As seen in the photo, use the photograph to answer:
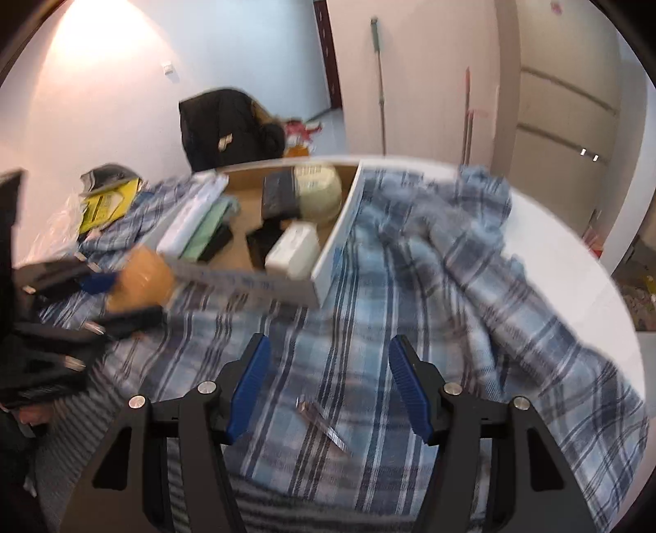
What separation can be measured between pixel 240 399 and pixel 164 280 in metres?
0.098

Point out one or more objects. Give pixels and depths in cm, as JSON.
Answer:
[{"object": "clippers", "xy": [322, 422], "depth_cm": 14.5}, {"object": "plaid cloth", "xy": [431, 287], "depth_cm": 18.9}]

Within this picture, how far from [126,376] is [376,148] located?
164.6 cm

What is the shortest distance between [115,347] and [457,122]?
1.633 metres

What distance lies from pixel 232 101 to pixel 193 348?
145.6 cm

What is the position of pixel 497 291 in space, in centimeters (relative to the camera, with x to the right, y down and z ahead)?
(12.9, 1.3, 15.9)

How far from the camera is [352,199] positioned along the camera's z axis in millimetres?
242

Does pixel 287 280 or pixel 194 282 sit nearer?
pixel 287 280

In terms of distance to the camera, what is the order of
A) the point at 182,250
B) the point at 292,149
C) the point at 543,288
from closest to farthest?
the point at 543,288 < the point at 182,250 < the point at 292,149

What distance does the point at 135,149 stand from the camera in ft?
4.099

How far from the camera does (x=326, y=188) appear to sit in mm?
247

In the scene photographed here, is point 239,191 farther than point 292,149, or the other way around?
point 292,149

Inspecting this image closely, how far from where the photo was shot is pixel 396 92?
113.0 centimetres

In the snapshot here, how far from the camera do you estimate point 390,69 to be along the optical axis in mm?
1035

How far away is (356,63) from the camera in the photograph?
1084 millimetres

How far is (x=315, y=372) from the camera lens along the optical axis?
17.0cm

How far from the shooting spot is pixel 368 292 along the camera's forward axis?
211mm

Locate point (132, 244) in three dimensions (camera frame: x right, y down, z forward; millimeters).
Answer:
(-335, -51, 337)
